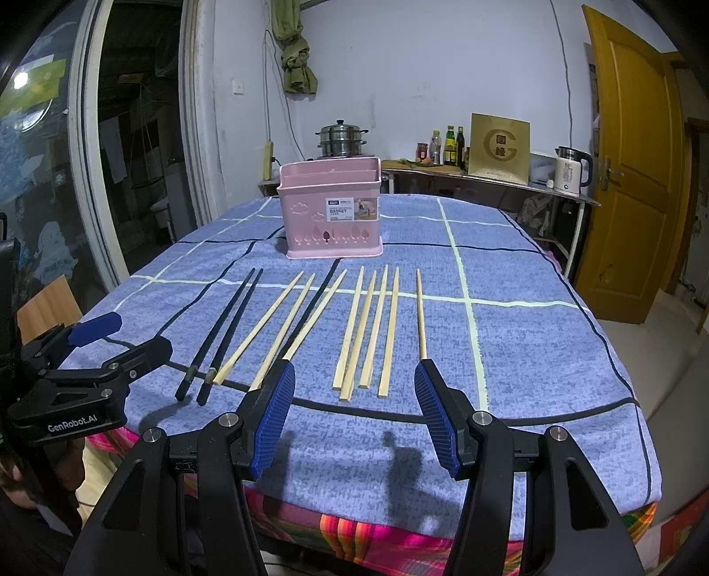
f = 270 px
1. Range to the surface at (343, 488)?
12.6 centimeters
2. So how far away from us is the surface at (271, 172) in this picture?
142.6 centimeters
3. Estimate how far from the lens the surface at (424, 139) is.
143.4 centimeters
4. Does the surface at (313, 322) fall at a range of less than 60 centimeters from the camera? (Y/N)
Y
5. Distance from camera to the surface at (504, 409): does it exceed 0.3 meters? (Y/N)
N
